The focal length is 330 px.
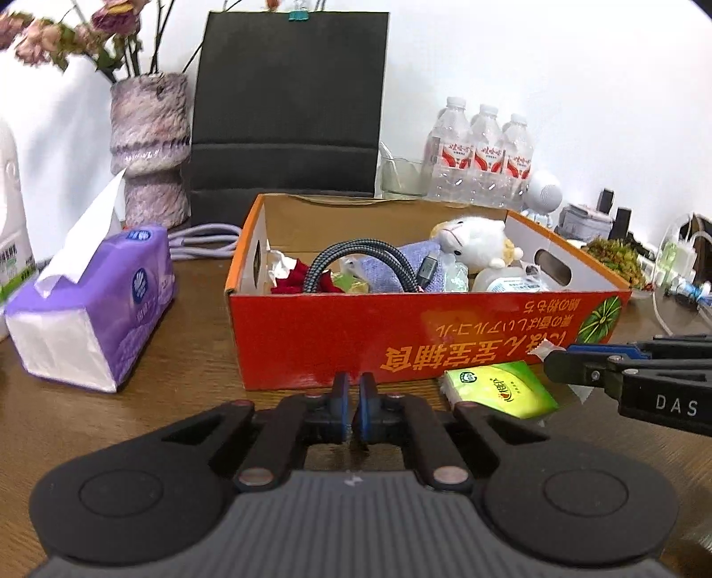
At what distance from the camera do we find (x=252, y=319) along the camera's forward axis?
0.169 metres

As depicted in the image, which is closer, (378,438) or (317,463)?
(378,438)

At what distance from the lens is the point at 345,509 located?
0.050 meters

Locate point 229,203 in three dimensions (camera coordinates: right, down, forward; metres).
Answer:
(-0.168, -0.128, 0.416)

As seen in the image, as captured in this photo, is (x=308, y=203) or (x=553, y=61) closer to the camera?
(x=308, y=203)

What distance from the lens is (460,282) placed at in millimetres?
263

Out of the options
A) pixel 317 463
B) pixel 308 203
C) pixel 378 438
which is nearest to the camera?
pixel 378 438

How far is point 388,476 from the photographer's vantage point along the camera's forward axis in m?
0.059

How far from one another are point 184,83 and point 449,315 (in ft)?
1.562

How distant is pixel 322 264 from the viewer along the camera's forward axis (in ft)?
0.662

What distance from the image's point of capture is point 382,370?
205 millimetres

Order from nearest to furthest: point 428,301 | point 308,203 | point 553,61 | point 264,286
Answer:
point 428,301
point 264,286
point 308,203
point 553,61

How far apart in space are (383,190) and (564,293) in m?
0.369

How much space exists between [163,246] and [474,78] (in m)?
0.552

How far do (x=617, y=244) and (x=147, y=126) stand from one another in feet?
2.322

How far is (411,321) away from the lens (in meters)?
0.187

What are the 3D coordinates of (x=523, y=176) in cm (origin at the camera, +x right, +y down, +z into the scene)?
(30.1, -21.6, 51.0)

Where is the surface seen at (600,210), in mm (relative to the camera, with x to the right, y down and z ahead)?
(580, -206, 609)

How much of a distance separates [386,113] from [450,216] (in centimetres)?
23.3

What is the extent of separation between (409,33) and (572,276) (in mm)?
456

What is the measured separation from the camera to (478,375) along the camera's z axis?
19.8 centimetres

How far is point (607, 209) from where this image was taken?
0.594 m

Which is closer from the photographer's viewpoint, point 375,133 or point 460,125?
point 375,133
